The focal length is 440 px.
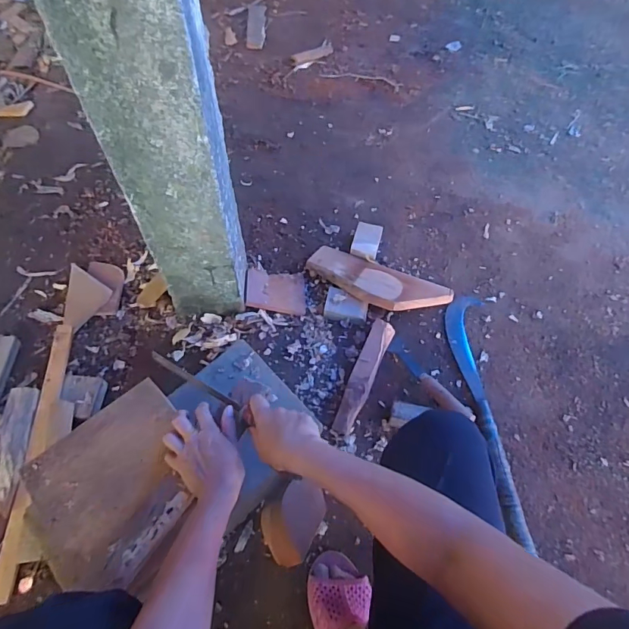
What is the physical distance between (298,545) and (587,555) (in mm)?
549

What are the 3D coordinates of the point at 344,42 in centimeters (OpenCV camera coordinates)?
(11.7, -106.9, 171.7)

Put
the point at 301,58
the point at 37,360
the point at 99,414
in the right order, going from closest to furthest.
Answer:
the point at 99,414 < the point at 37,360 < the point at 301,58

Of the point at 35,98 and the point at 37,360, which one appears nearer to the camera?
the point at 37,360

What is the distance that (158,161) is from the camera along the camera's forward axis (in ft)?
2.078

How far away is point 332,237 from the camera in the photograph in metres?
1.188

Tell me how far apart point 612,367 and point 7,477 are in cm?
129.8

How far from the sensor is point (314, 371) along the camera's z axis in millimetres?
981

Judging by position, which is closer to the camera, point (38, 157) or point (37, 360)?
point (37, 360)

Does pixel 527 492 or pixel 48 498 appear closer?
pixel 48 498

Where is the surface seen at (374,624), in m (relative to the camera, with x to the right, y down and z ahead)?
(0.085, 0.439, 0.621)

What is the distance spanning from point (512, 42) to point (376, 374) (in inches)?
62.02

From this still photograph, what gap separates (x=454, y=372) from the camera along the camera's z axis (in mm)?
993

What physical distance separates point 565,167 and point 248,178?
3.255 feet

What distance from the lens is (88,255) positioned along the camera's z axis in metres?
1.140

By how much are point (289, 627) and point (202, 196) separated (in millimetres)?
731

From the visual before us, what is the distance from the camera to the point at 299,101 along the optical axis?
1.540m

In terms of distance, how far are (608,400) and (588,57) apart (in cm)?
149.0

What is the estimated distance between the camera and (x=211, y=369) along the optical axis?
2.729 ft

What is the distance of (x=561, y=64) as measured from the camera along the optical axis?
168.3 centimetres

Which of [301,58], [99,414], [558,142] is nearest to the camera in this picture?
[99,414]

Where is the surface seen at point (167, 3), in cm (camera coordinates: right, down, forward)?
(-15.3, -32.4, 45.6)

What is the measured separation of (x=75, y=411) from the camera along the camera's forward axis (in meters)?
0.889
